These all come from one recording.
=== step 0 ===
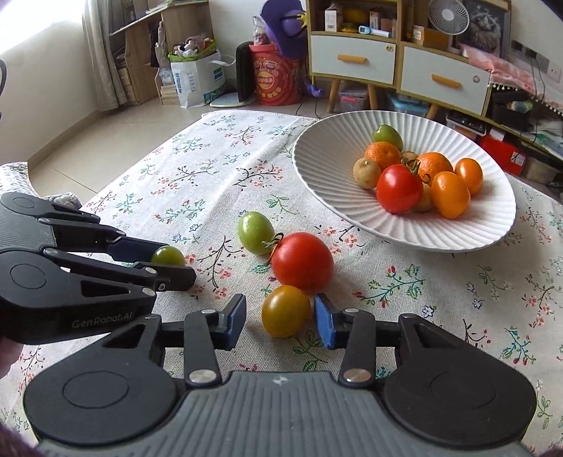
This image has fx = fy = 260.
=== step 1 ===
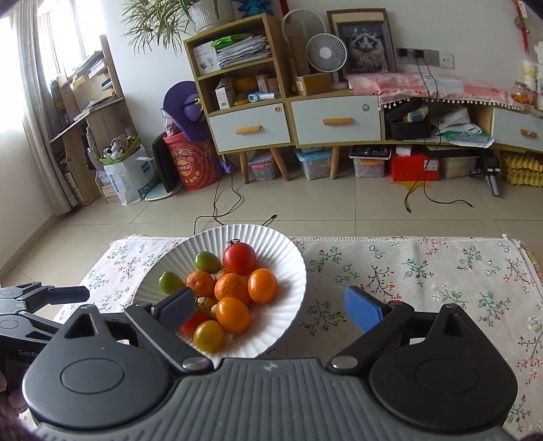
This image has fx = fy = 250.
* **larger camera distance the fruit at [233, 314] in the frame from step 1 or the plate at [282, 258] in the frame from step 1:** The plate
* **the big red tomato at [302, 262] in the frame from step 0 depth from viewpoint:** 6.0in
